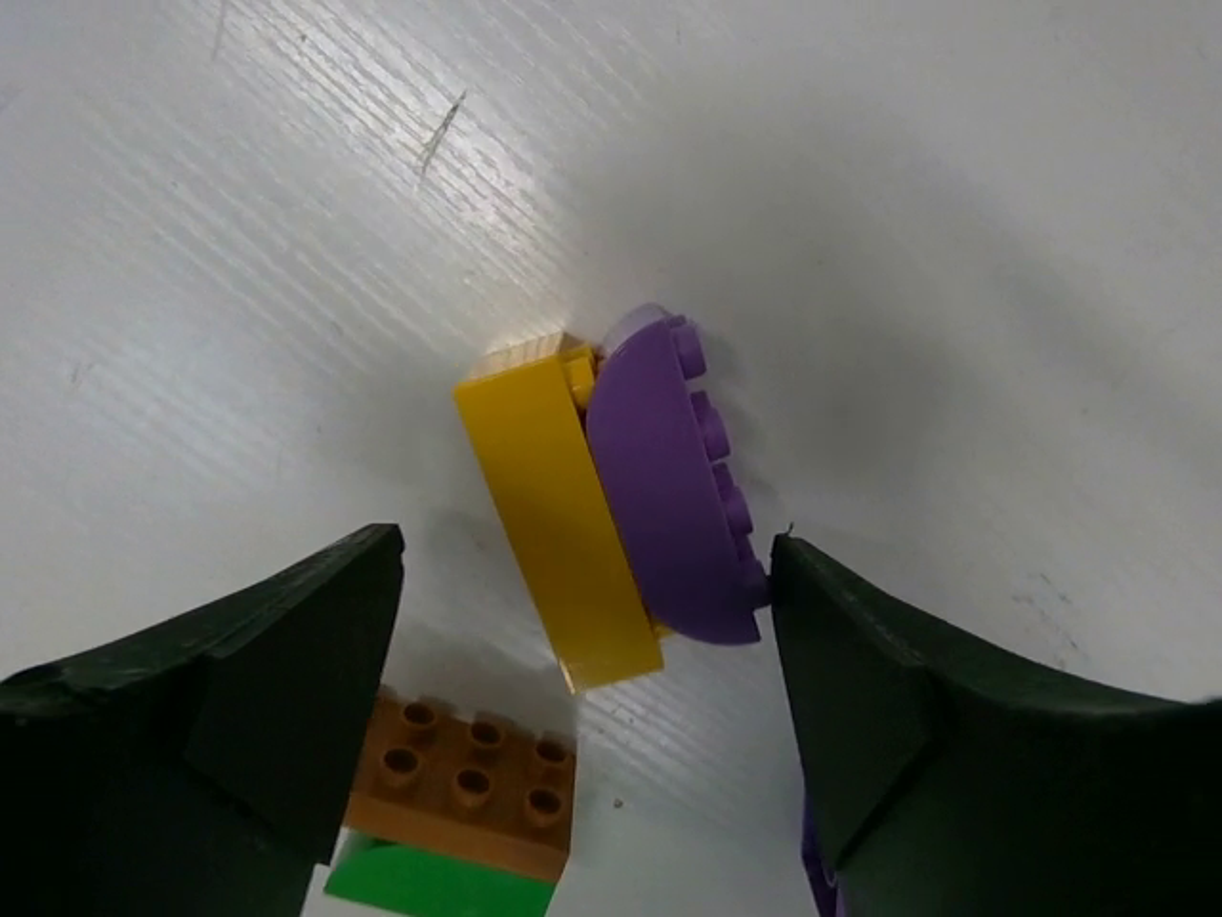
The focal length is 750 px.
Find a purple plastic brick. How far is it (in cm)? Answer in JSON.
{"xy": [659, 440], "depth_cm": 12.9}
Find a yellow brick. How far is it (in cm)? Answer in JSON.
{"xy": [520, 400], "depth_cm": 12.9}
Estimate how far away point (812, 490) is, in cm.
16.6
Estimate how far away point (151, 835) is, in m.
0.07
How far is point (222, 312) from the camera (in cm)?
15.5
